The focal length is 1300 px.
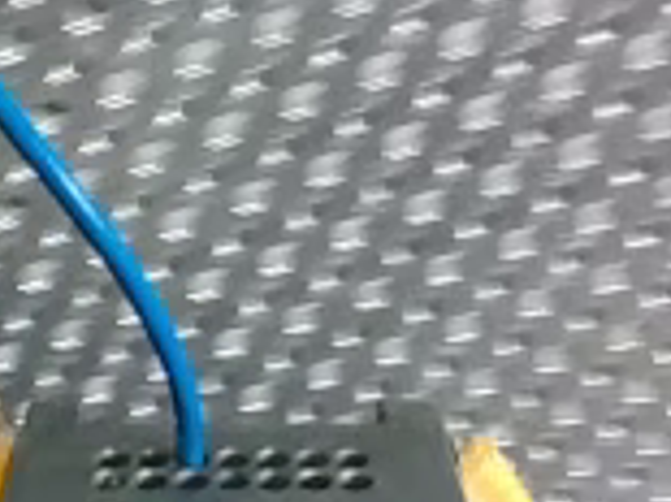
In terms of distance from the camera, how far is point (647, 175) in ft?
1.119

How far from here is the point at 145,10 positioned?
0.997ft

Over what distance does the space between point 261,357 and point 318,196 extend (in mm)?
51

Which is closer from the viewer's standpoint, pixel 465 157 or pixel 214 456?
pixel 214 456

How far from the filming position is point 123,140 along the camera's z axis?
320 millimetres

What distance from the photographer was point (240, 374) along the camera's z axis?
1.178 feet

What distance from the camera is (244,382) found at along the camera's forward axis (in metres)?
0.361

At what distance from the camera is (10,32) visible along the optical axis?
30.5 cm

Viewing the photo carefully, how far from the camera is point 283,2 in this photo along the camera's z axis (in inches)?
12.10

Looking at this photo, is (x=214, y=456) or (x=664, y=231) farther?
(x=664, y=231)

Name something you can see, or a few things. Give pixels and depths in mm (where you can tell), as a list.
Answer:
- perforated table [590, 71]: 325 mm
- blue cable [183, 387]

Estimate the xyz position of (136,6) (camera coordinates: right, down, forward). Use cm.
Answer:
(-4.6, -5.7, 30.3)

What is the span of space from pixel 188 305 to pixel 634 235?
0.390ft

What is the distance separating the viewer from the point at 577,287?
14.06 inches

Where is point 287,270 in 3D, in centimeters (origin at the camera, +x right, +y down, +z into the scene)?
(-1.3, 0.5, 34.4)

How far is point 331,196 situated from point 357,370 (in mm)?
55

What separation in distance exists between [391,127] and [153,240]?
0.067 m
